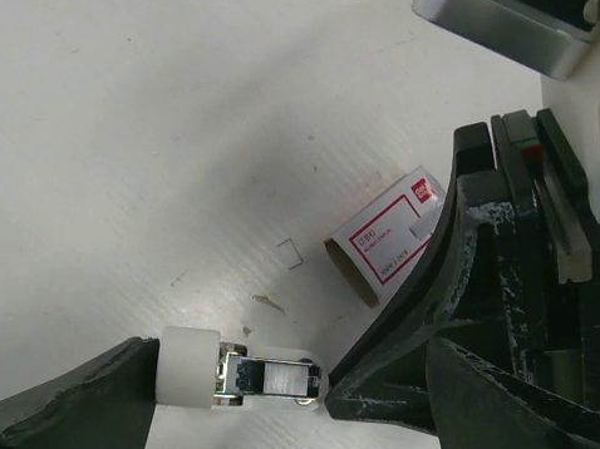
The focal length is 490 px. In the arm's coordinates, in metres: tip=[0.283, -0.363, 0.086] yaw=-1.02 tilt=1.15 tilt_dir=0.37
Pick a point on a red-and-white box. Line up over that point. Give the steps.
Red-and-white box: pixel (380, 243)
Where the gripper would land: (235, 365)
Offset right in the image ≈ 0.063 m
Offset up in the image ≈ 0.057 m
Image right, in the arm's axes = (cos(yaw), sin(yaw)) = (cos(-1.02), sin(-1.02)) = (0.523, -0.852)
Image up, in the arm's axes = (-sin(yaw), cos(yaw)) = (0.852, 0.523)
Move = offset right × image right + offset up × image up = 0.063 × (0.523, -0.852) + 0.057 × (0.852, 0.523) = (0.082, -0.024) m
Target = tip + move = (0.283, -0.363) + (0.082, -0.024) = (0.365, -0.387) m
Distance to move = √(0.082² + (-0.024)²) = 0.085 m
Lined up already (within 0.02 m)? 0.085 ≥ 0.02, so no
